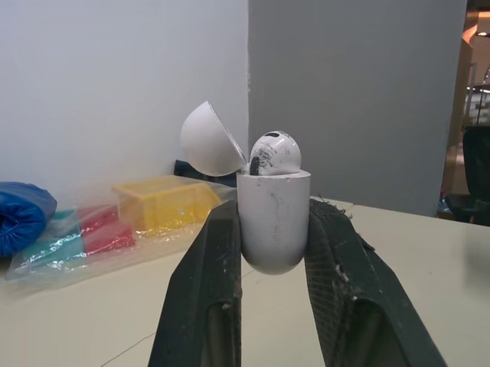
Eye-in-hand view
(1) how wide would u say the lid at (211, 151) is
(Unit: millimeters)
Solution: Best guess: 15 millimeters.
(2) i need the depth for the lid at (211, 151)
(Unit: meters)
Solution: 0.083 meters.
